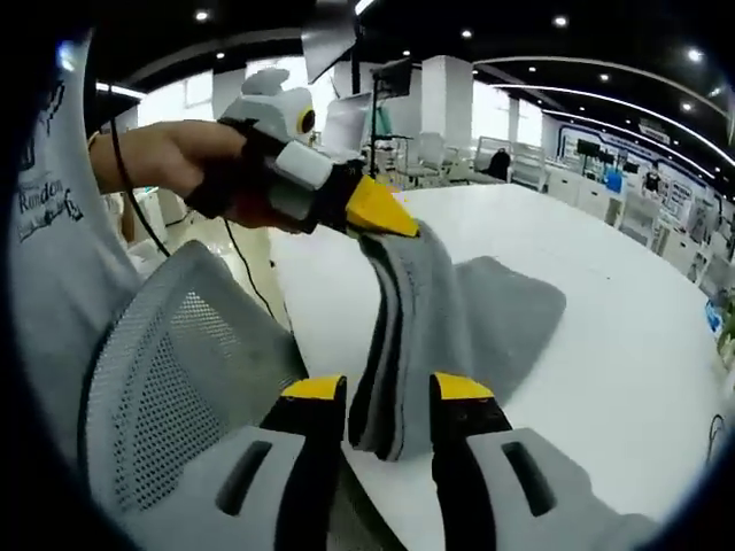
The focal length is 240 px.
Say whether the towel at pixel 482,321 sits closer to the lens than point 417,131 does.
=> Yep.
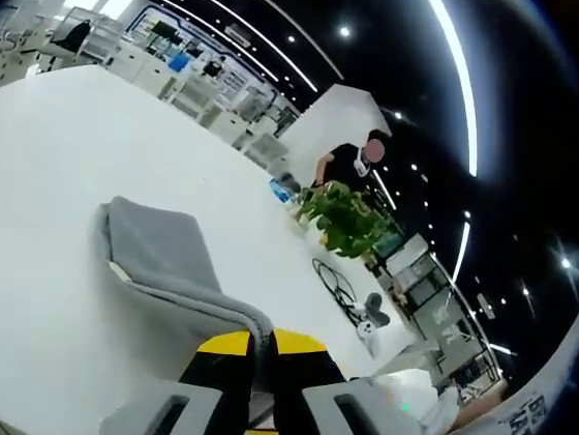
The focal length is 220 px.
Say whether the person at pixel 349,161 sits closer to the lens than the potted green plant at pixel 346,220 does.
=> Nope.
